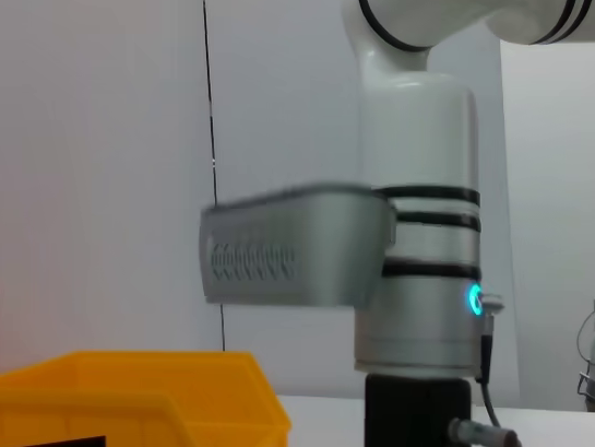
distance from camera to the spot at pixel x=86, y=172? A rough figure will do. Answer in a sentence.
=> The depth of the spot at pixel x=86, y=172 is 723 mm.
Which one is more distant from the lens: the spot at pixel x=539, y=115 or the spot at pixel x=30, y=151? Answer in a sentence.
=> Out of the spot at pixel x=539, y=115 and the spot at pixel x=30, y=151, the one further from the camera is the spot at pixel x=539, y=115.
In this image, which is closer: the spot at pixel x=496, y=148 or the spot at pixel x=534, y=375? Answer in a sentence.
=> When the spot at pixel x=496, y=148 and the spot at pixel x=534, y=375 are compared by distance to the camera, the closer is the spot at pixel x=496, y=148.
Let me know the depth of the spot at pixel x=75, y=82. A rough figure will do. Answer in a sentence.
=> Along the camera's viewing axis, the spot at pixel x=75, y=82 is 718 mm out.
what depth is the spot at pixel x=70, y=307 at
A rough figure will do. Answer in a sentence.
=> Along the camera's viewing axis, the spot at pixel x=70, y=307 is 683 mm out.
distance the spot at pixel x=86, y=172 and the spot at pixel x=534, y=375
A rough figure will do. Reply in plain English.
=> Straight-line distance, the spot at pixel x=86, y=172 to the spot at pixel x=534, y=375: 2032 mm.
